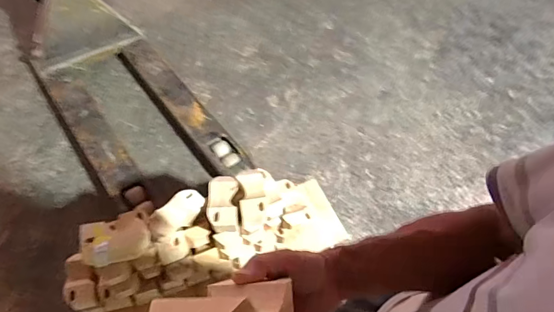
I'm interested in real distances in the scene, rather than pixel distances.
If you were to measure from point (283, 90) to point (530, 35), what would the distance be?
4.669 ft

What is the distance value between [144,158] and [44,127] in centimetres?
45.4

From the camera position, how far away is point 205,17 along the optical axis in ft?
6.618

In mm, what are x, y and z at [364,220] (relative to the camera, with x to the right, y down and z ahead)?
(352, 261, 1416)

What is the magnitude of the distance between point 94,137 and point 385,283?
135.3 centimetres

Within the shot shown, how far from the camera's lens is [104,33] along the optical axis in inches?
62.58

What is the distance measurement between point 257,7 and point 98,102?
3.088ft

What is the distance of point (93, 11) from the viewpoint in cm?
152.9

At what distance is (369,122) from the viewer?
1636 mm

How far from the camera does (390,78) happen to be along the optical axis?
1773 mm

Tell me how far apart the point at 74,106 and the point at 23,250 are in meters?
0.589

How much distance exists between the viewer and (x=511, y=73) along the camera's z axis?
6.145ft

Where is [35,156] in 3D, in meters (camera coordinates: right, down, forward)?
(-0.993, 0.001, 1.441)

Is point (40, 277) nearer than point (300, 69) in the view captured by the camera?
Yes

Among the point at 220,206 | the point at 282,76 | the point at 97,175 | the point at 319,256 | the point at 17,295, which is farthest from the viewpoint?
the point at 282,76

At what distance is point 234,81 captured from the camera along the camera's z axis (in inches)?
67.31

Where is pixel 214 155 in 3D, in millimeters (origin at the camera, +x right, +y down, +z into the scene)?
(-257, -1, 1450)

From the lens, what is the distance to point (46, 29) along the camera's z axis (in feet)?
4.894

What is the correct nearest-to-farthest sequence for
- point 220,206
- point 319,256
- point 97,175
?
1. point 319,256
2. point 220,206
3. point 97,175

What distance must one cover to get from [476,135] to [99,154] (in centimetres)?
167.9

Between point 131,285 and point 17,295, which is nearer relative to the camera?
point 131,285

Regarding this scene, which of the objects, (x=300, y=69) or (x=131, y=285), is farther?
(x=300, y=69)

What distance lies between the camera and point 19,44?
5.451 ft
